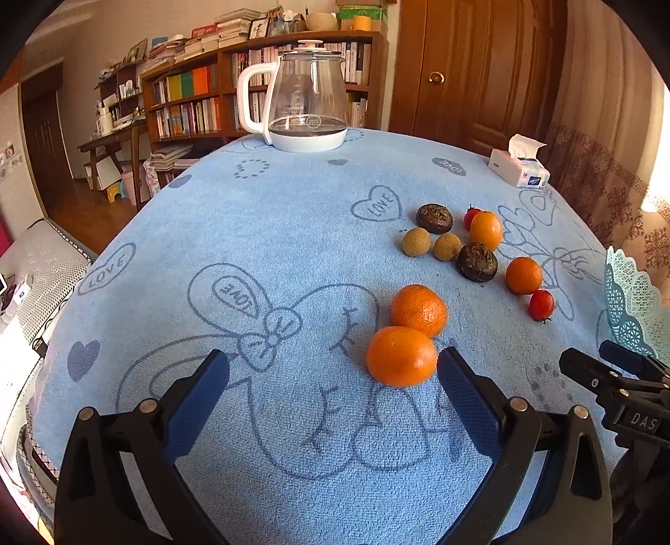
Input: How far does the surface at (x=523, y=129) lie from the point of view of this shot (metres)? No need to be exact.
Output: Approx. 0.86 metres
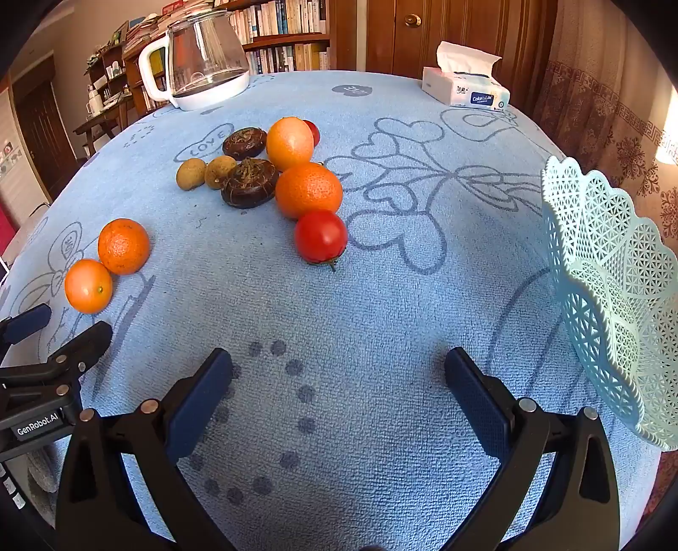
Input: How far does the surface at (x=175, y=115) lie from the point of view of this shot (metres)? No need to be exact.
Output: Approx. 0.31 metres
